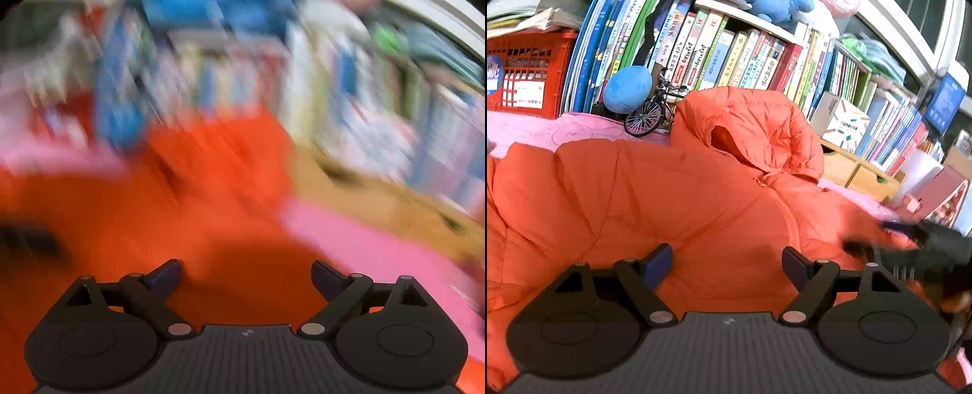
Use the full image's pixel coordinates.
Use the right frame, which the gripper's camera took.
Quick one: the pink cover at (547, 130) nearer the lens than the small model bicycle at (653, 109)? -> Yes
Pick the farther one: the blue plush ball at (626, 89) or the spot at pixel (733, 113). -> The spot at pixel (733, 113)
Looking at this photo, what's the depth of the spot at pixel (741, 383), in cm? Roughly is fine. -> 4 centimetres
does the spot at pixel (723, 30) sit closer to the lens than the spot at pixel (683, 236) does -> No
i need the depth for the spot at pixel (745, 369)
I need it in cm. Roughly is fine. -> 4 centimetres
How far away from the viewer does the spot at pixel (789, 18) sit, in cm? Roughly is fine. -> 31 centimetres
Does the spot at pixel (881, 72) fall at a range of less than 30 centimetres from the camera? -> No
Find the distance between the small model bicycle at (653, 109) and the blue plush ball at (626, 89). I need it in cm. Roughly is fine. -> 6 centimetres
